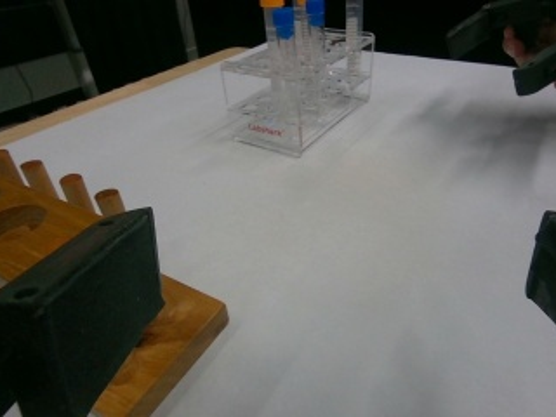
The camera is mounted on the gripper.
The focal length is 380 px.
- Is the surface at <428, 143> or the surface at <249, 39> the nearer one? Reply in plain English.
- Should be the surface at <428, 143>.
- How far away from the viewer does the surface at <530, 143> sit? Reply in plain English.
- Depth: 13.0 inches.
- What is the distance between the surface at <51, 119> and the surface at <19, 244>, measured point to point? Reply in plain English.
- I'd say 17.3 inches.
